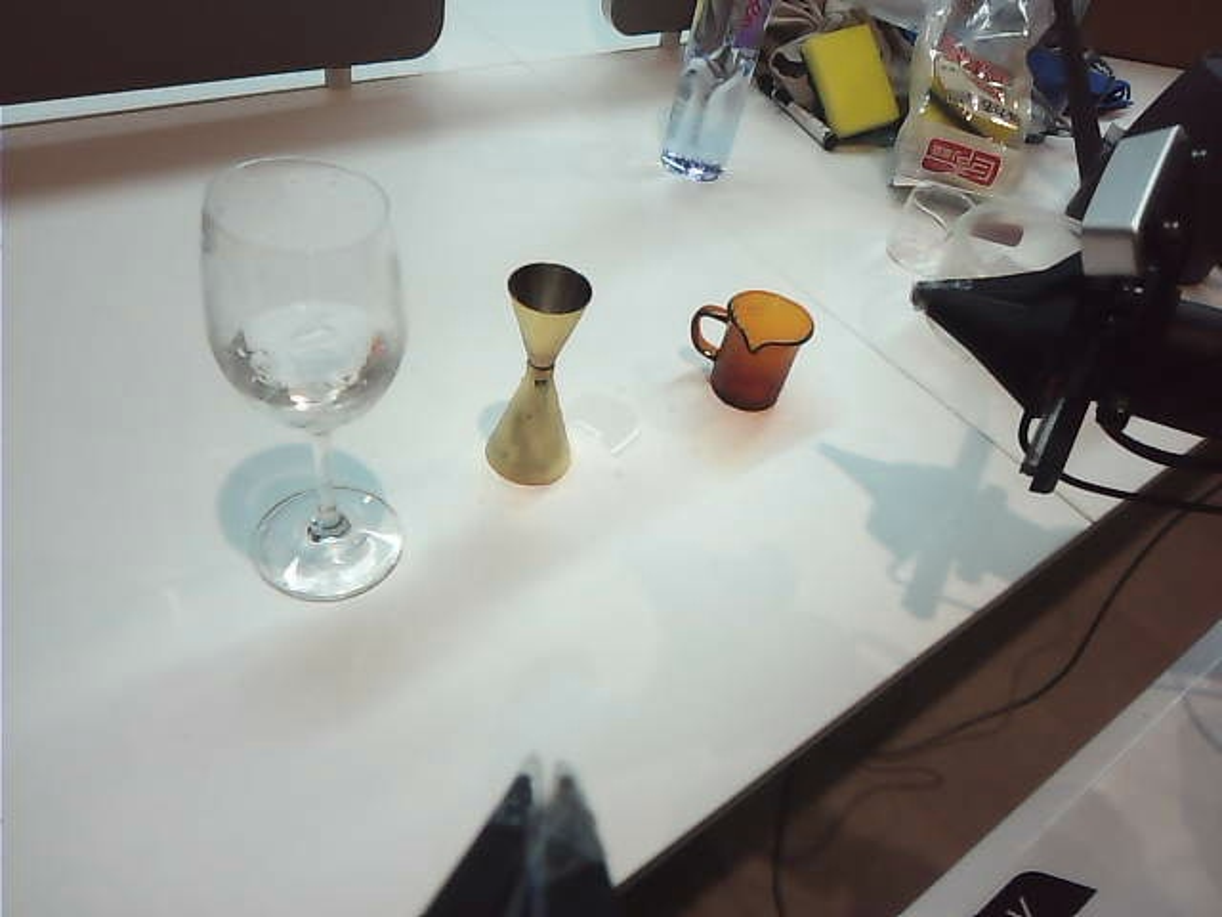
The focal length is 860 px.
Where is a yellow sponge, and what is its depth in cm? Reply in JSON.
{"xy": [842, 58], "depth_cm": 89.1}
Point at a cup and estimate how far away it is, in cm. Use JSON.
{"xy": [770, 325], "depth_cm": 59.3}
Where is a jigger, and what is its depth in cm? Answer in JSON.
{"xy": [548, 295], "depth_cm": 45.2}
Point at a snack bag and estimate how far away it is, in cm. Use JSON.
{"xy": [969, 90], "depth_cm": 83.7}
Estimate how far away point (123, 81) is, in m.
0.674
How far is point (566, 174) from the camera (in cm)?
77.1
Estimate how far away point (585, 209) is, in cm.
73.6
